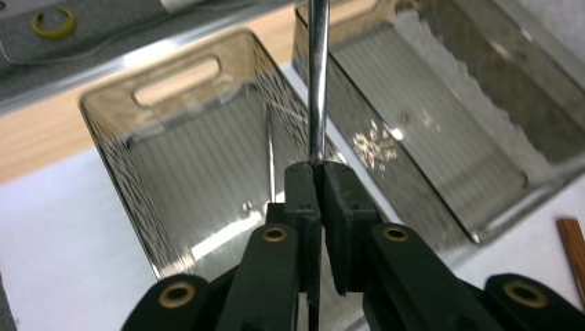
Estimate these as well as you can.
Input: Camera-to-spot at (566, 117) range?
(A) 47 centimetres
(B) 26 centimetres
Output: B
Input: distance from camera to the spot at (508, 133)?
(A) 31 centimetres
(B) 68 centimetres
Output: A
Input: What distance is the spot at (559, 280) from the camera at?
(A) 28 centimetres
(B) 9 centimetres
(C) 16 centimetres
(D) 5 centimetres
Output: A
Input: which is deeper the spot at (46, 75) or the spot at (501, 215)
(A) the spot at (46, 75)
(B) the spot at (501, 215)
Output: A
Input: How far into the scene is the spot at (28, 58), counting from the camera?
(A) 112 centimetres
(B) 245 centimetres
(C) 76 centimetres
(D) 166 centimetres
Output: A
